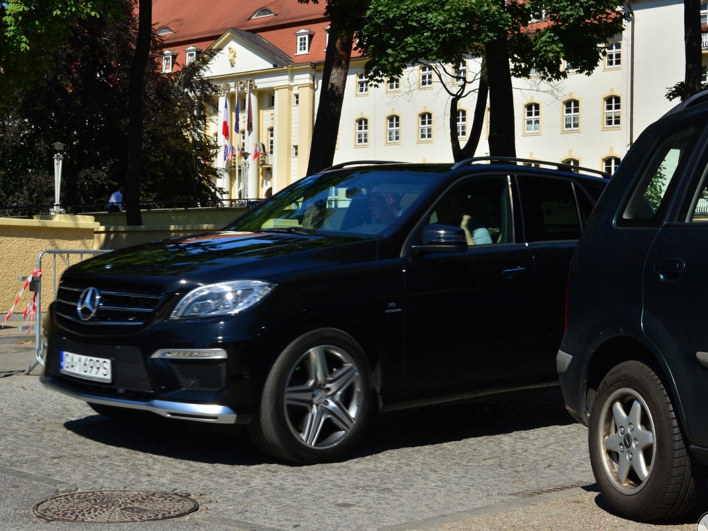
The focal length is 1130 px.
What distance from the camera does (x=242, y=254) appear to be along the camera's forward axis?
6467 millimetres

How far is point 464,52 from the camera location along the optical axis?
1951 centimetres

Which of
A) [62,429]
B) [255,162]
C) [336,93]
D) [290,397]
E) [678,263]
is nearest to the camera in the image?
[678,263]

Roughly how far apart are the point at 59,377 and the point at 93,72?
128ft

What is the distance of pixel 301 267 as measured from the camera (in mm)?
6310

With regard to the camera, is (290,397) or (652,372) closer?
(652,372)

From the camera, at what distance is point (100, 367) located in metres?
6.40

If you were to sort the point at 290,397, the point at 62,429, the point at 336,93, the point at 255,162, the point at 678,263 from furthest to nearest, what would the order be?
the point at 255,162, the point at 336,93, the point at 62,429, the point at 290,397, the point at 678,263

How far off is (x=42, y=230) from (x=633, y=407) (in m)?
14.0

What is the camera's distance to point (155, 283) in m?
6.20

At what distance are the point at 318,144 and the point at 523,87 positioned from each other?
4324 cm

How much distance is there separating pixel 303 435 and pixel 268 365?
0.46m

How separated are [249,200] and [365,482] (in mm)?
31780

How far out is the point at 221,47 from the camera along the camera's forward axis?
7602 centimetres

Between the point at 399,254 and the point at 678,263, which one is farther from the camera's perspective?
the point at 399,254

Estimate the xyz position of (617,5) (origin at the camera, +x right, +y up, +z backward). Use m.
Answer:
(4.98, 4.91, -21.28)

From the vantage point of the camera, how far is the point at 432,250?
675 cm

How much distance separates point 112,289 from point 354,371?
4.78 feet

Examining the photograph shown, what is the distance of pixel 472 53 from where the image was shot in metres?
20.3

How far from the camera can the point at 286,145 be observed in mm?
76177

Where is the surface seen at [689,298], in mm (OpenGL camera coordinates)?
(1366, -134, -4586)

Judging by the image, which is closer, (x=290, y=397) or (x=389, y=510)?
(x=389, y=510)

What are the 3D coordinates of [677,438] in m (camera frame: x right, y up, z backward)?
(1.33, -0.71, -4.64)
